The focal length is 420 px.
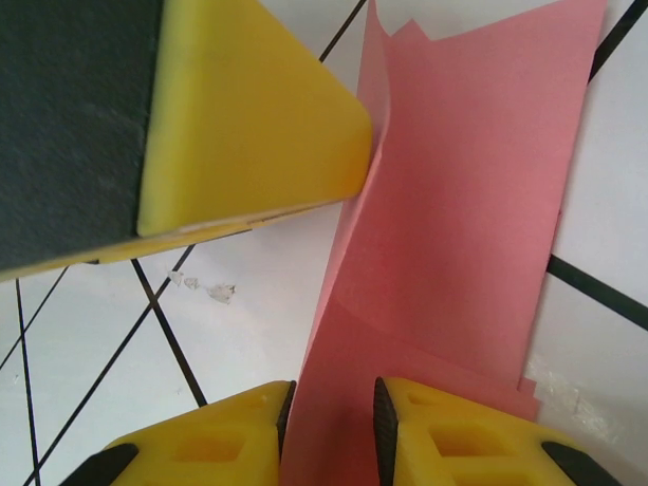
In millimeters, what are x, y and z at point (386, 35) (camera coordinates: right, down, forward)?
(22, -74, 148)

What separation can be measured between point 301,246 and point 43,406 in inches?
6.87

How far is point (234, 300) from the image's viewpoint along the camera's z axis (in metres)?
0.152

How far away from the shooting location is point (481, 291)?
96 mm

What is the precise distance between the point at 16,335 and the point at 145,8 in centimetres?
29.6

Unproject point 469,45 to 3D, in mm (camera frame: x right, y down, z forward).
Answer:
(44, -59, 124)

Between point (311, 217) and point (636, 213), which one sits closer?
point (636, 213)

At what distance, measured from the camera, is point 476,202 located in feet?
0.342

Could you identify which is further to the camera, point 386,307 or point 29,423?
point 29,423

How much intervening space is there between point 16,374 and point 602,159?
0.306m

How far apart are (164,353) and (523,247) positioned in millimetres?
138

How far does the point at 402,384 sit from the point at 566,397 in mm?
33

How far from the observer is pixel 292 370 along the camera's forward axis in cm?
12.5

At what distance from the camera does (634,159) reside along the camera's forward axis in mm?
89

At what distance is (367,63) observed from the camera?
151mm

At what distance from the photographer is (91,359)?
0.200 meters

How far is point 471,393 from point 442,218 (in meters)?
0.042

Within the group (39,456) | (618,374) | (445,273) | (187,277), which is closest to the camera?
(618,374)

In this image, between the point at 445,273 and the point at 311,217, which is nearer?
the point at 445,273

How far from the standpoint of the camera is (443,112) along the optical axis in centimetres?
11.9

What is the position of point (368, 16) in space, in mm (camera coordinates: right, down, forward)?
(17, -89, 163)

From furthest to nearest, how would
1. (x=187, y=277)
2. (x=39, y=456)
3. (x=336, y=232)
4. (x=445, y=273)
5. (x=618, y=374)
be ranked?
(x=39, y=456), (x=187, y=277), (x=336, y=232), (x=445, y=273), (x=618, y=374)

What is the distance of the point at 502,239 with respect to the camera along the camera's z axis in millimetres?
98
